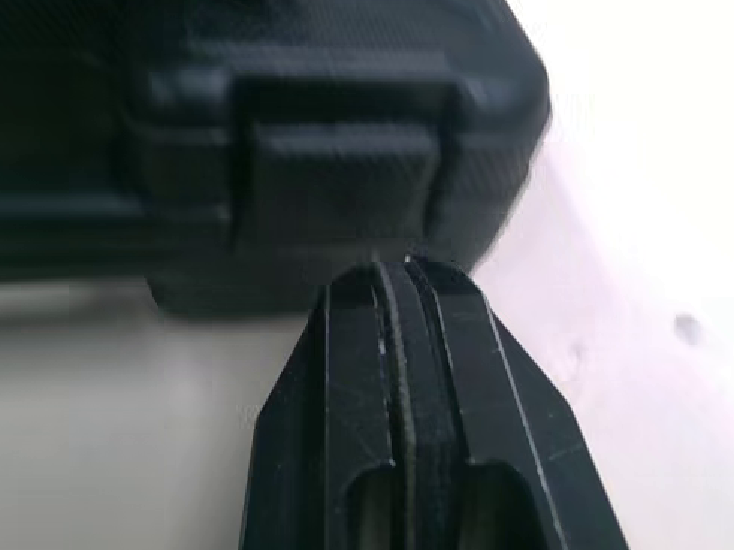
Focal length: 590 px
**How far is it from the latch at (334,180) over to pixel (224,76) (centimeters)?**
2.1

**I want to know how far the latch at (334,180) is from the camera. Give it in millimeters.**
86

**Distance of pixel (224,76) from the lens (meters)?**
0.075

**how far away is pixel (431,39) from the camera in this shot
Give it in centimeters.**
8.8

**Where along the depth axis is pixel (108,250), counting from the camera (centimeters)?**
8.8

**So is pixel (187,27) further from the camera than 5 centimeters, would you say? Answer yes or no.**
yes

